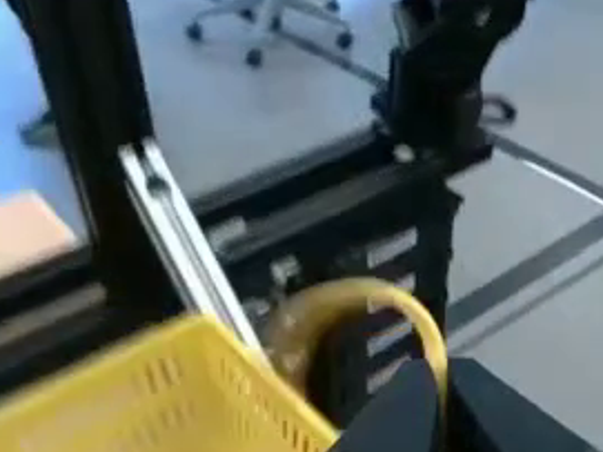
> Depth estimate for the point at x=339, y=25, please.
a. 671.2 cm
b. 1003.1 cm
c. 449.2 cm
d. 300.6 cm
d.
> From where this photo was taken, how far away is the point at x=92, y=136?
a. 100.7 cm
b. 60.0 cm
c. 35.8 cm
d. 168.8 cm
c.
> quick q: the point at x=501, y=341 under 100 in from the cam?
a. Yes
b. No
a.
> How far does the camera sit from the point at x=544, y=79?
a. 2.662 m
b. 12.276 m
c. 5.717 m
a.
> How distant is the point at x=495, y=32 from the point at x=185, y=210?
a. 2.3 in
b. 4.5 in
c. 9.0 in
c.
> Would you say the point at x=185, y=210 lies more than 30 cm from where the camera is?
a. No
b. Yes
b.
